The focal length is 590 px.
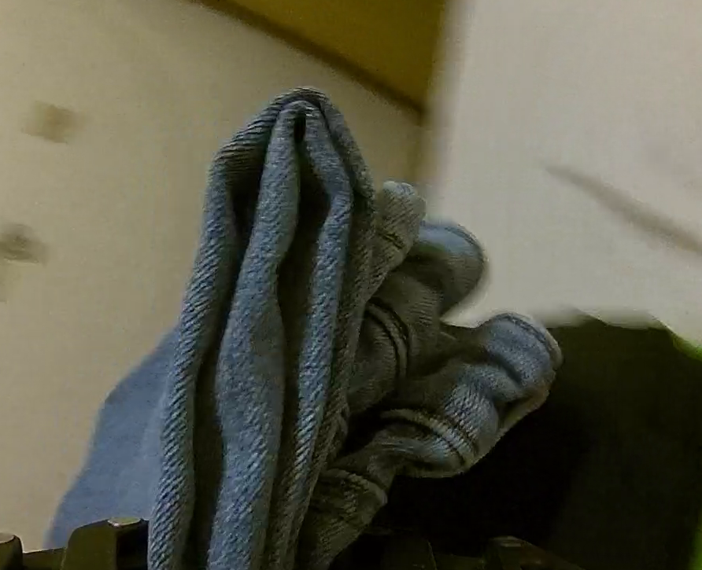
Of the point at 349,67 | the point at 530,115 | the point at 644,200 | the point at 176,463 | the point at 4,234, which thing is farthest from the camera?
the point at 349,67

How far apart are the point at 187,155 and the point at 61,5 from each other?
0.535 metres

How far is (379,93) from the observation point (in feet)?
5.562

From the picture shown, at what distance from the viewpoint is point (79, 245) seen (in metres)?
1.207

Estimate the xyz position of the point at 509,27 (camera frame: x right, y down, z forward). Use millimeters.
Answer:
(194, -306, 634)

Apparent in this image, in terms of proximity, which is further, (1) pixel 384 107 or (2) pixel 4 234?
(1) pixel 384 107

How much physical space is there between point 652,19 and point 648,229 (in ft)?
0.690

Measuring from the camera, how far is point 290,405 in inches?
3.38

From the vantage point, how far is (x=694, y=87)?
0.387 m

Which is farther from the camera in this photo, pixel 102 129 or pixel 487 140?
pixel 102 129

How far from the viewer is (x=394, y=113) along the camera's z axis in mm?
1764

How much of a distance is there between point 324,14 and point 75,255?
950 millimetres

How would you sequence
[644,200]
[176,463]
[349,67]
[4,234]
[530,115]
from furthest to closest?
[349,67], [4,234], [530,115], [644,200], [176,463]

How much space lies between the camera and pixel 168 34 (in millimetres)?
1400

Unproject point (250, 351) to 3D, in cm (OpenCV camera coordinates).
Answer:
(-1.4, 0.9, 8.2)

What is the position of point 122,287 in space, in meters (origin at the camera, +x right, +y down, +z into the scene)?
(-0.507, -0.003, 1.247)

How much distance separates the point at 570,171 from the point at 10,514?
47.62 inches

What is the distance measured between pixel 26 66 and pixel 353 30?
888 millimetres

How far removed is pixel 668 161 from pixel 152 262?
3.732ft

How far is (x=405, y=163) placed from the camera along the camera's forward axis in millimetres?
1760

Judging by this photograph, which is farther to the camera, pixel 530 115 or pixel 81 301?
pixel 81 301

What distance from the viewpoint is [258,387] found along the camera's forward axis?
82mm

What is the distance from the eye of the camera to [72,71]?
1.251 metres
